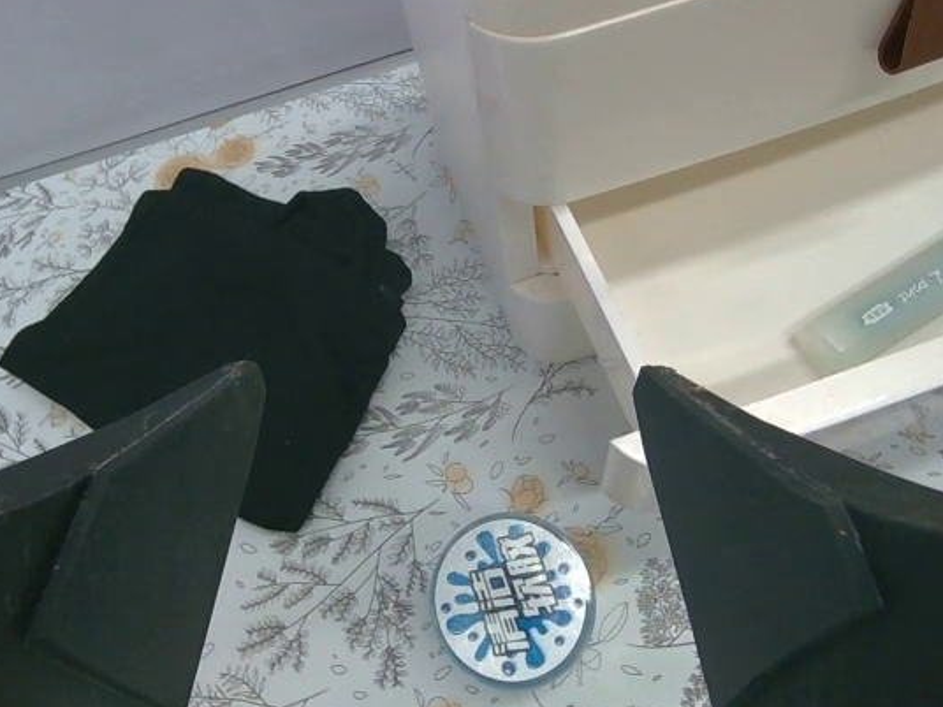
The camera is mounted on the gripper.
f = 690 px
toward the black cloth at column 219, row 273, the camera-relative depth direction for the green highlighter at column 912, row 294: farther
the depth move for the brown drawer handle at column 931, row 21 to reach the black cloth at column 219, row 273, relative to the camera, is farther
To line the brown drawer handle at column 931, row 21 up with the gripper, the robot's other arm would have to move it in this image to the left.
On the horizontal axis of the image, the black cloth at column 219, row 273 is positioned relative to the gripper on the left.
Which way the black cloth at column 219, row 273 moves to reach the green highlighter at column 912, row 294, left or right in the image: right.
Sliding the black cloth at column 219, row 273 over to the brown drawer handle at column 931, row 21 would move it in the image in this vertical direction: up.
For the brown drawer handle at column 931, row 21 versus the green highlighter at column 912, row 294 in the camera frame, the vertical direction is up.
